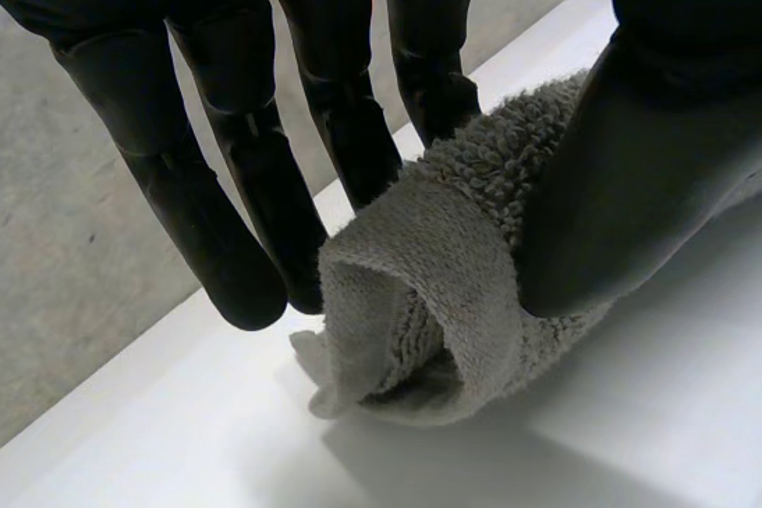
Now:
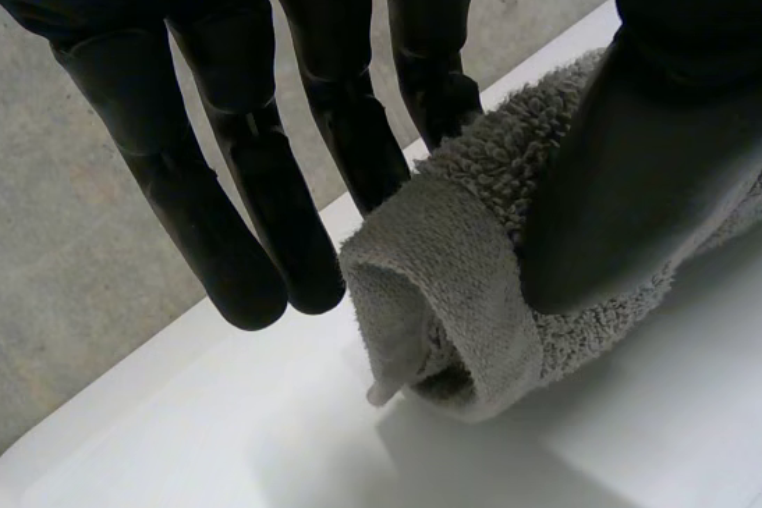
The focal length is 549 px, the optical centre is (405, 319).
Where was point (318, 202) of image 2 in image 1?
hidden
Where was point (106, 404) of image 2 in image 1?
out of view
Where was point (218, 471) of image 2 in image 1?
out of view
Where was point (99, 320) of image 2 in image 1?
out of view
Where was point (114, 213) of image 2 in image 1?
out of view
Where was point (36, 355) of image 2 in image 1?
out of view
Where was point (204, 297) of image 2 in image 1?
[88, 376]
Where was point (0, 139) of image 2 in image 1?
out of view
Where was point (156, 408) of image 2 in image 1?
out of view
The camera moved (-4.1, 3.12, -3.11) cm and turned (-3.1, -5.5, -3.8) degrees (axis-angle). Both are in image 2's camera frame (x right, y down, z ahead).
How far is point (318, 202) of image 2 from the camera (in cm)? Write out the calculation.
Match in image 1: hidden, so can't triangulate
Depth by eye: about 62.4 cm
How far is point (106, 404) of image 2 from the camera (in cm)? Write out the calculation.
Match in image 1: out of view, so can't triangulate
Depth by eye: about 48.2 cm
